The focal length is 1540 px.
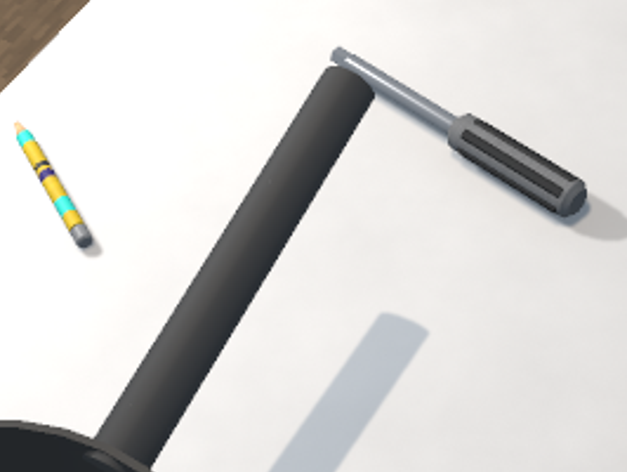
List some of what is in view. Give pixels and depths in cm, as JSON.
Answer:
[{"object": "screwdriver", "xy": [482, 142], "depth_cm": 71.7}, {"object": "pen", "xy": [53, 187], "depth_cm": 74.8}]

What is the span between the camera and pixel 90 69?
813 mm

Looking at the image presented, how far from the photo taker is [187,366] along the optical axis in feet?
1.737

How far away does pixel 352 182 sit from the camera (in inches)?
29.01

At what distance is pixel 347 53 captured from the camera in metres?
0.776

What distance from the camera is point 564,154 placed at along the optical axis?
0.732 metres

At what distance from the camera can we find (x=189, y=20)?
2.720 ft
